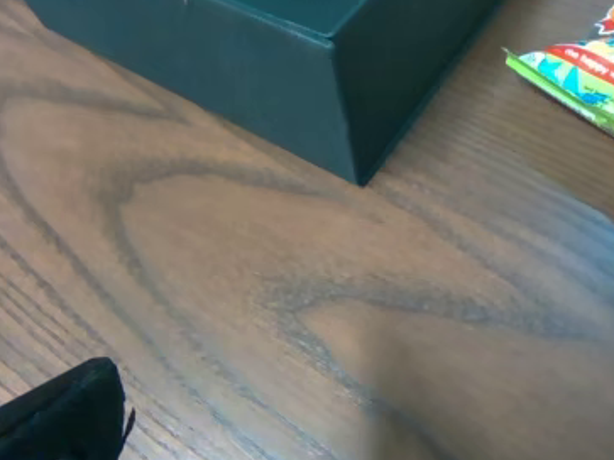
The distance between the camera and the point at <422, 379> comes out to 18.5 centimeters.
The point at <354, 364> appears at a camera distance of 19.2 centimeters.
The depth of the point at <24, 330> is 22.4 centimeters.
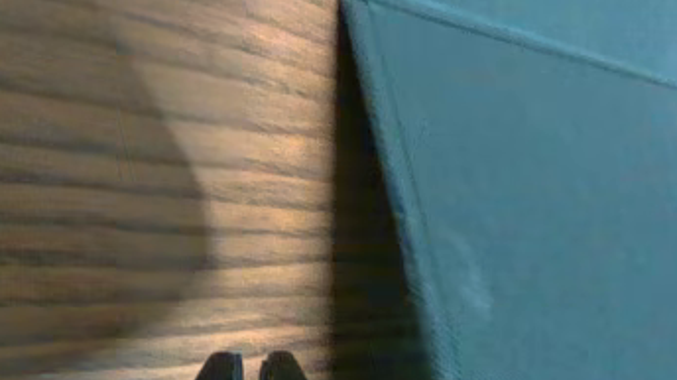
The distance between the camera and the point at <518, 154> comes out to 14.8 centimeters.
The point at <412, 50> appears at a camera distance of 13.1 centimeters.
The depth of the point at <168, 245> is 10.2 centimeters.
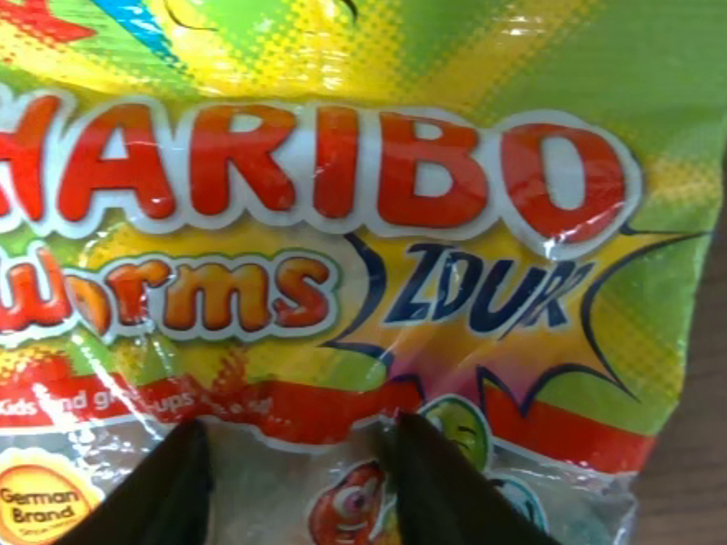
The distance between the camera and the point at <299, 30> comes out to 9.1 centimeters.
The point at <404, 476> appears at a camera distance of 8.3 centimeters.
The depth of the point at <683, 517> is 11.0 centimeters.
